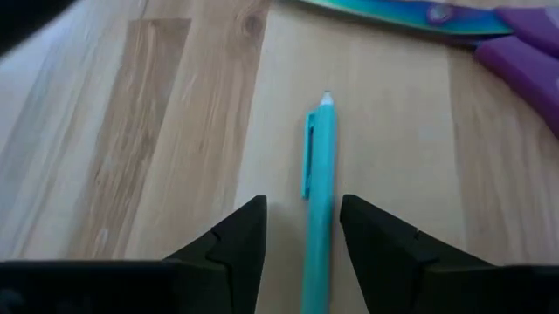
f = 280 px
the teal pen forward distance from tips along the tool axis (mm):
21
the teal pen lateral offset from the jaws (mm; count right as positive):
7
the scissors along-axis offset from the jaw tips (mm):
34
